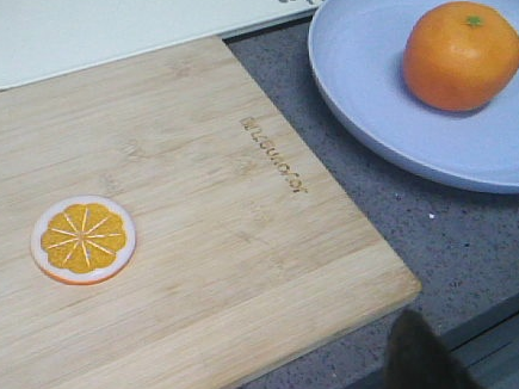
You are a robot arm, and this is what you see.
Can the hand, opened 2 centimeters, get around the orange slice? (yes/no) no
